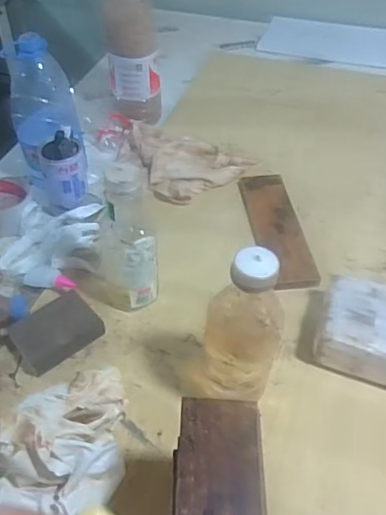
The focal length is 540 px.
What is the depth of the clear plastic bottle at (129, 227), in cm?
62.5
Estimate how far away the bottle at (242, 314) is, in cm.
52.0
